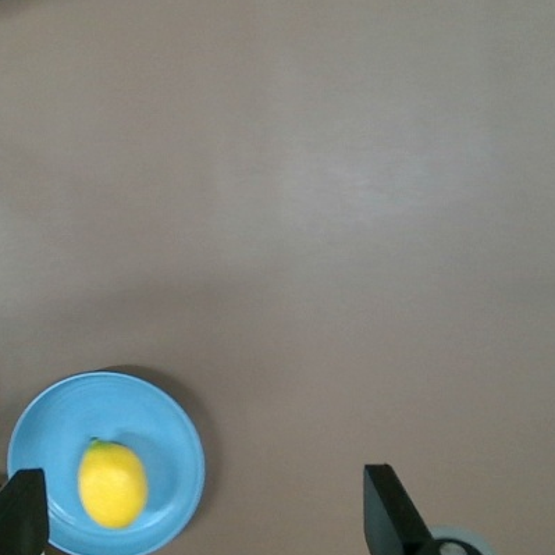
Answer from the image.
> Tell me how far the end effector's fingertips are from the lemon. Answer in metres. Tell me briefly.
0.384 m, roughly.
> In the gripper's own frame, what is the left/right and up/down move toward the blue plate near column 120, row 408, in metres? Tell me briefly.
You'd move 0.112 m to the left and 0.121 m down.
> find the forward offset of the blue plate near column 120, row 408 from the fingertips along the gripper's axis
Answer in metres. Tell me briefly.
0.383 m ahead.
